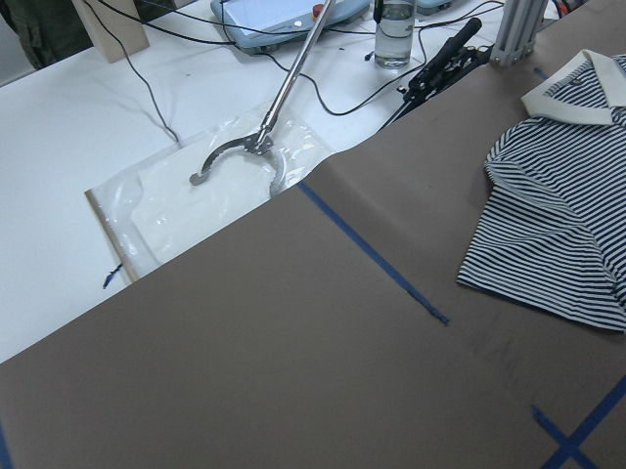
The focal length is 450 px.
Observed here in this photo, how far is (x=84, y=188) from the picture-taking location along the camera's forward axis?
29.69 inches

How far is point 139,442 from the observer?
1.382 ft

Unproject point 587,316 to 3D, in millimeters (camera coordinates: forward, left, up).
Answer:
(455, -275, -79)

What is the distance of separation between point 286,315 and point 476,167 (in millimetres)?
311

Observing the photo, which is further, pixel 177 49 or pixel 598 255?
pixel 177 49

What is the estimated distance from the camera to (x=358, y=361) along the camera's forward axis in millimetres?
451

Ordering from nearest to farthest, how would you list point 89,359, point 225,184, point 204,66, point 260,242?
point 89,359
point 260,242
point 225,184
point 204,66

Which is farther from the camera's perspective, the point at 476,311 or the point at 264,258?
the point at 264,258

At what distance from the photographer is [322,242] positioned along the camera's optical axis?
534mm

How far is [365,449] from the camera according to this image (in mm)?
404

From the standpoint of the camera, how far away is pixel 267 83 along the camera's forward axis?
0.882 m

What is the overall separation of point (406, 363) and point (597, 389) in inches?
6.87

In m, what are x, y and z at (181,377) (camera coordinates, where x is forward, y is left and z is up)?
(0.454, 0.132, -0.140)

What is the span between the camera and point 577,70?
0.658 meters

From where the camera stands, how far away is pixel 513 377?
43.2 centimetres

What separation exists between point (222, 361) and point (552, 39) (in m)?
0.698

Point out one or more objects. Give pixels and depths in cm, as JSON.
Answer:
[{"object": "bottle", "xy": [395, 34], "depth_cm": 82.4}]

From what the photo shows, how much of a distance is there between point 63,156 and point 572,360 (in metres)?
0.823
